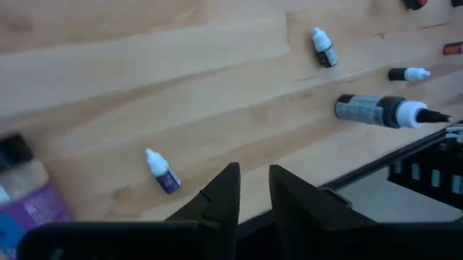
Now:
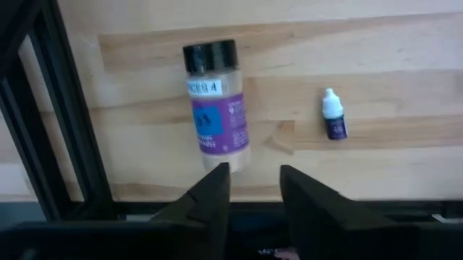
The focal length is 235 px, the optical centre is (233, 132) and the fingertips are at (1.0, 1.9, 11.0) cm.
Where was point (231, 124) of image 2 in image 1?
[37, 223]
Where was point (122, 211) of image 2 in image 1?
out of view
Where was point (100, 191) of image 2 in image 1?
out of view
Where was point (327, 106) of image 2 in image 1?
[152, 165]
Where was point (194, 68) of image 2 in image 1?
out of view
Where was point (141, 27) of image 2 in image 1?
out of view
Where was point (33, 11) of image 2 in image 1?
out of view
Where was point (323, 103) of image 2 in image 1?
[148, 164]
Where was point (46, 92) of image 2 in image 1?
out of view
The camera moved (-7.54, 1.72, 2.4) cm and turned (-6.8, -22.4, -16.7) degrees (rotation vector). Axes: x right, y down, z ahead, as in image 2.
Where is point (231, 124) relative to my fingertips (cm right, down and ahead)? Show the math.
Same point in image 1: (37, 223)
Lens distortion: small
Corrected for the turn = (37, 223) rotated by (6.8, 22.4, 16.7) degrees = (152, 143)
Disparity in x = 152 - 231 = -79 px
Pixels from centre = 152 - 233 = -81 px
Depth = (focal length * move right - pixels from centre * move ahead) / disparity = (235 * (-7.54) - (-81) * 2.4) / (-79) = (-1771.9 - (-194.4)) / (-79) = -1577.5 / (-79) = 20.0 cm
Right of the camera = (x - centre x) * depth / focal length = (231 - 233) * 20.0 / 235 = -0.2 cm
Down from the camera = (y - centre y) * depth / focal length = (124 - 132) * 20.0 / 235 = -0.7 cm
Offset = (right, down, depth) - fingertips = (-0.2, -0.7, 20.0) - (1.0, 1.9, 11.0) = (-1.2, -2.6, 9.0) cm
Would closing now pinch that exact spot? no
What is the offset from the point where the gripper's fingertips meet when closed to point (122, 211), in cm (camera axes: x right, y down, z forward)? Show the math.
Same point in image 1: out of view, so can't triangulate
Depth by eye: about 27.7 cm
Right of the camera: about -13.2 cm
Down from the camera: about 9.5 cm
Offset = (right, down, depth) - fingertips = (-13.2, 9.5, 27.7) - (1.0, 1.9, 11.0) = (-14.2, 7.6, 16.7) cm
Would closing now pinch that exact spot? no
